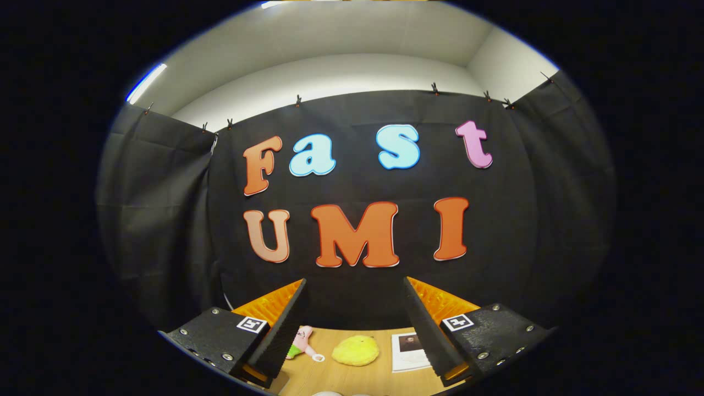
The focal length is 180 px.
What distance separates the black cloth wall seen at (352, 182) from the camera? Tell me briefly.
The camera is 71.5 cm from the black cloth wall seen at (352, 182).

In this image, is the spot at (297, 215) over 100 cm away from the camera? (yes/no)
No.

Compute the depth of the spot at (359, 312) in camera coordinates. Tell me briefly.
Around 68.7 cm.

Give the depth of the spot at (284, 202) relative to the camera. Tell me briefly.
Somewhere near 76.4 cm.

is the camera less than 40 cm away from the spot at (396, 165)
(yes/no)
No.

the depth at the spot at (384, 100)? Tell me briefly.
Somewhere near 70.9 cm.

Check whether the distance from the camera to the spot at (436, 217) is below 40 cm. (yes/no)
No.

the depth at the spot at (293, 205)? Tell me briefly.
I'd estimate 75.5 cm.

